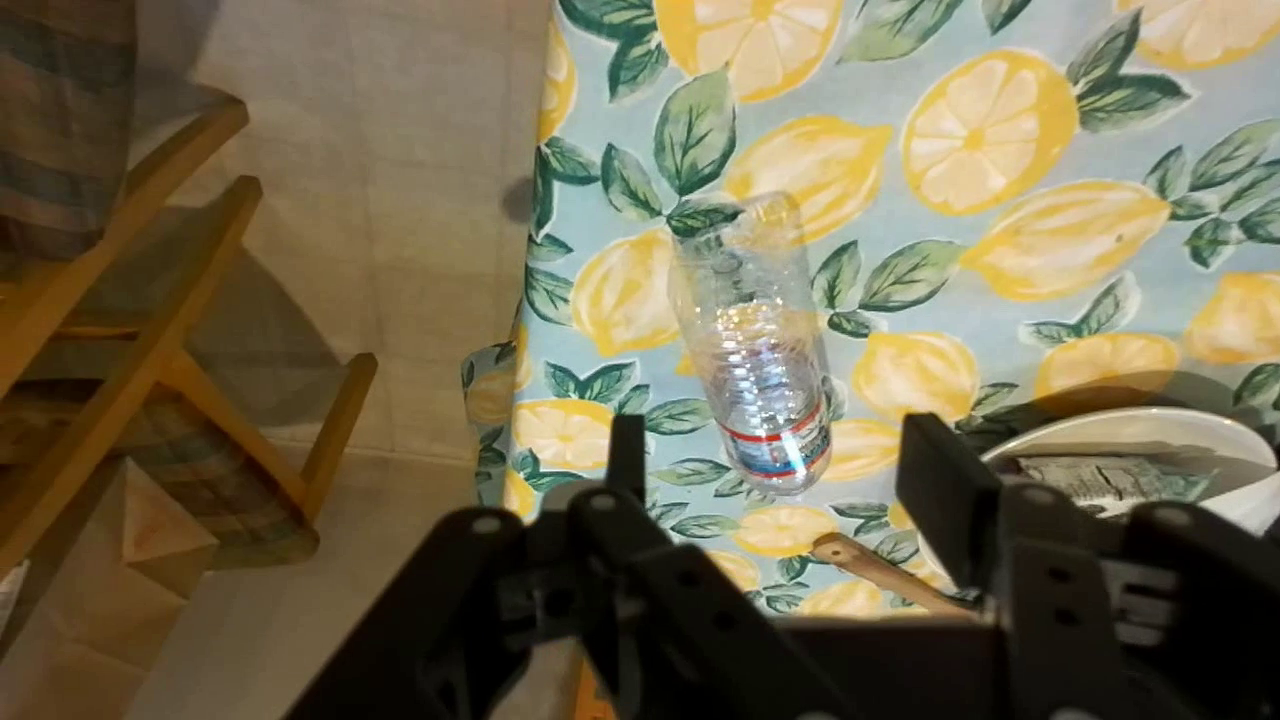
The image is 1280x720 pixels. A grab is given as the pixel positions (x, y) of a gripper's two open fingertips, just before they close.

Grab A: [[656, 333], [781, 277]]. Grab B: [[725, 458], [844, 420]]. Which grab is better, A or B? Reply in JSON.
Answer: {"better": "B", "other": "misses"}

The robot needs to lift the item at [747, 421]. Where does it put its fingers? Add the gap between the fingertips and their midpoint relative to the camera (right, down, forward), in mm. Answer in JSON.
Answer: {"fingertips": [[698, 417], [836, 378]], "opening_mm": 83, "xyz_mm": [69, 19, 421]}

